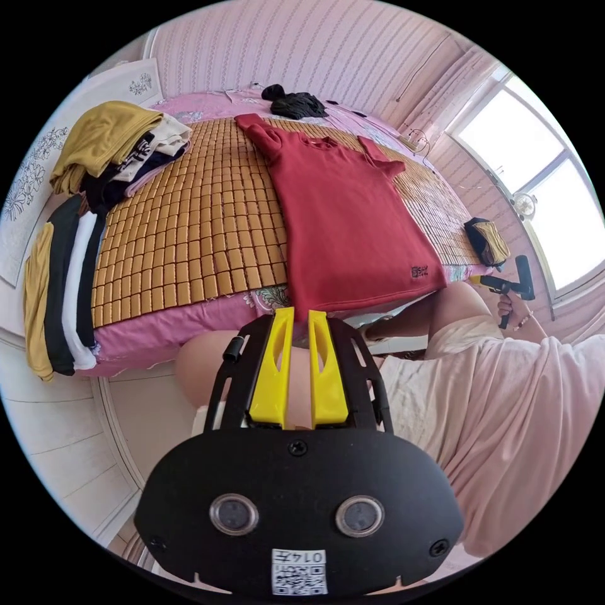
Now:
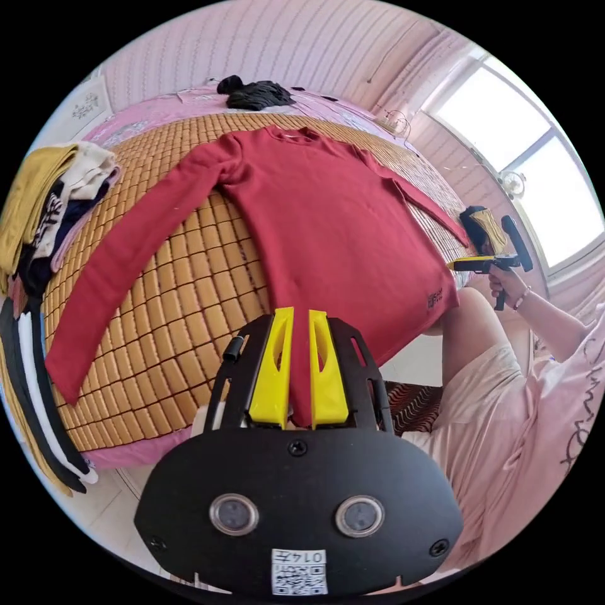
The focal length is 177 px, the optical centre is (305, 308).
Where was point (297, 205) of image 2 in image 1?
[314, 189]
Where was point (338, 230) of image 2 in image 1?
[341, 209]
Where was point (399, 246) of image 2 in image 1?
[390, 227]
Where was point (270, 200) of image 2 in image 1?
[295, 184]
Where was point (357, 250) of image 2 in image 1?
[354, 223]
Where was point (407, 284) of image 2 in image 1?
[393, 253]
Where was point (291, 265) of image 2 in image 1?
[304, 222]
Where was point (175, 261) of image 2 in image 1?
[226, 209]
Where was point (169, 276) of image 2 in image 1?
[221, 216]
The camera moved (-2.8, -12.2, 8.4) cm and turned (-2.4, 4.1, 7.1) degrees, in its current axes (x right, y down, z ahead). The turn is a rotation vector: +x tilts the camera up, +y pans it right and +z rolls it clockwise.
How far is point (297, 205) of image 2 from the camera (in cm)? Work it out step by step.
In image 1: (314, 189)
Lens distortion: too large to triangulate
Depth: about 26.9 cm
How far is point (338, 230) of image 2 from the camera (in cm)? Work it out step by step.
In image 1: (341, 209)
Lens distortion: too large to triangulate
Depth: about 27.9 cm
